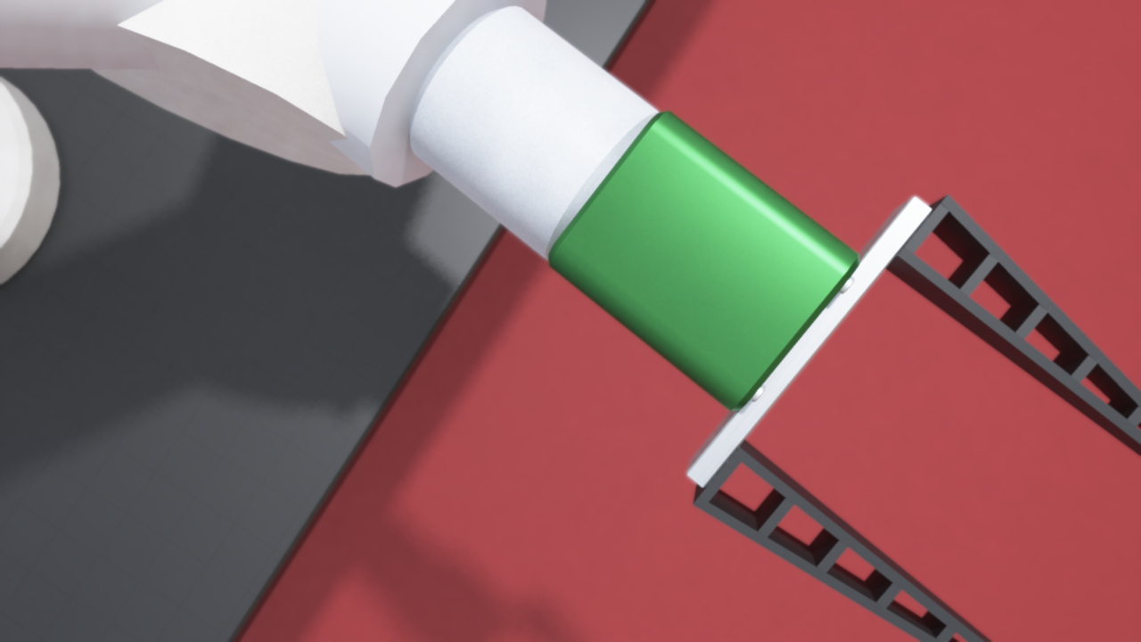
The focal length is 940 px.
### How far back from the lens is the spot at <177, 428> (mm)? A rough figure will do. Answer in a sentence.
Along the camera's viewing axis, the spot at <177, 428> is 476 mm out.

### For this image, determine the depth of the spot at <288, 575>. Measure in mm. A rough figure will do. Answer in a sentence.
The distance between the lens and the spot at <288, 575> is 1062 mm.

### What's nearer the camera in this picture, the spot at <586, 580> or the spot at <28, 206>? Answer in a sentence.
The nearer to the camera, of the spot at <586, 580> and the spot at <28, 206>, is the spot at <28, 206>.

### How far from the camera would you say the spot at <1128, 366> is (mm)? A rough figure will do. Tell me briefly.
The camera depth at the spot at <1128, 366> is 1133 mm.

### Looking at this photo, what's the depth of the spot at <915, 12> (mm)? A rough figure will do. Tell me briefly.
The spot at <915, 12> sits 1164 mm from the camera.

